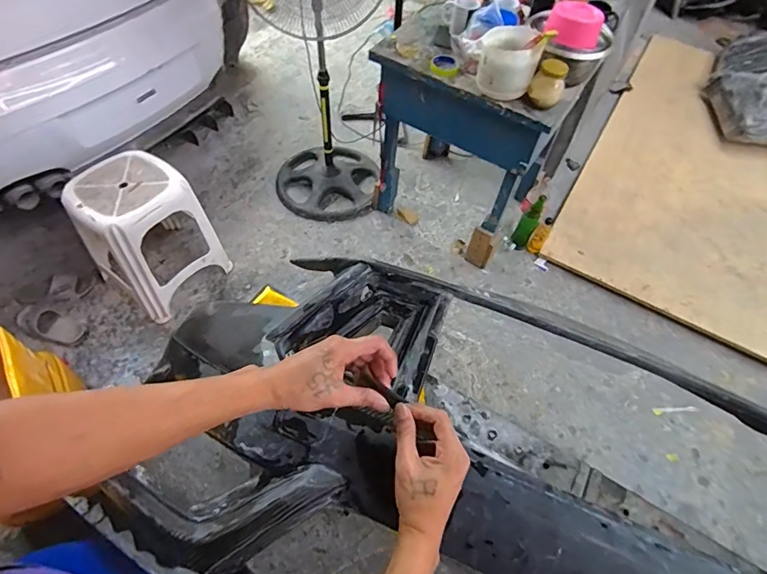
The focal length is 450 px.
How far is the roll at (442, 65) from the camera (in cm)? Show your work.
Edges: (429, 66), (458, 66)
Actual span: about 8.8 cm
Apparent span = 458 - 429 = 29 px
Distance from the camera = focal length * actual span / apparent span = 450 * 8.8 / 29 = 136.6 cm
